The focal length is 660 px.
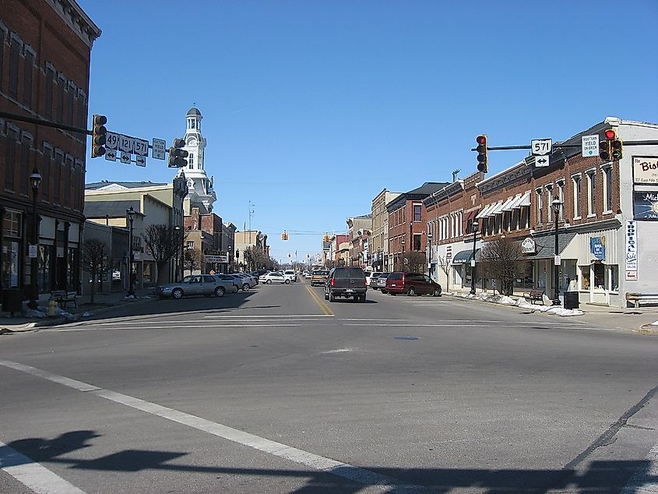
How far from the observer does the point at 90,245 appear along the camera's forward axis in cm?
3591

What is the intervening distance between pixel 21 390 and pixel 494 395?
23.8 ft

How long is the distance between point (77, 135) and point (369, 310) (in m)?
21.5

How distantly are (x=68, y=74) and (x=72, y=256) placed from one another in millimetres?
10540

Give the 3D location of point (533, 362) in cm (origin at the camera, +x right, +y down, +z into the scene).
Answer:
(419, 237, 1349)

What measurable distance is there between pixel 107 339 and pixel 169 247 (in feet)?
108

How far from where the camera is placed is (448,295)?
169 feet

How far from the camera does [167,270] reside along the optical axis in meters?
69.3

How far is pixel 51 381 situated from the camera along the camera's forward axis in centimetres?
1105

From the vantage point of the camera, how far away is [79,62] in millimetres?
38719

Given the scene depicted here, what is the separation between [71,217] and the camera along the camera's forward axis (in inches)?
1495

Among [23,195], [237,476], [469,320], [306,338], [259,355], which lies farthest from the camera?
[23,195]

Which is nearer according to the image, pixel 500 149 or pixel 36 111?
pixel 500 149

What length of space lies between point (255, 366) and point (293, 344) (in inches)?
149

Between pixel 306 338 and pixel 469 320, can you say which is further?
pixel 469 320

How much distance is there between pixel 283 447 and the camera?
22.9 ft

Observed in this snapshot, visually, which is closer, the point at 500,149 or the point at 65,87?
the point at 500,149

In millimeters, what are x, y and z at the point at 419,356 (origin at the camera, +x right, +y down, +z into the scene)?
(1968, 2383, 14320)

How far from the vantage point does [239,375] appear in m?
11.6

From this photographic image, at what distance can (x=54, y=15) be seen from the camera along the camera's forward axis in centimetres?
3453

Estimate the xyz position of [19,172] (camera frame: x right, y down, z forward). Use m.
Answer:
(-14.77, -3.55, 31.41)

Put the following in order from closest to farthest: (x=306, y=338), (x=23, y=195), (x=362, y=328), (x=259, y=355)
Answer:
(x=259, y=355)
(x=306, y=338)
(x=362, y=328)
(x=23, y=195)

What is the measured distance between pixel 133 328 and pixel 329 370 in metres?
11.5
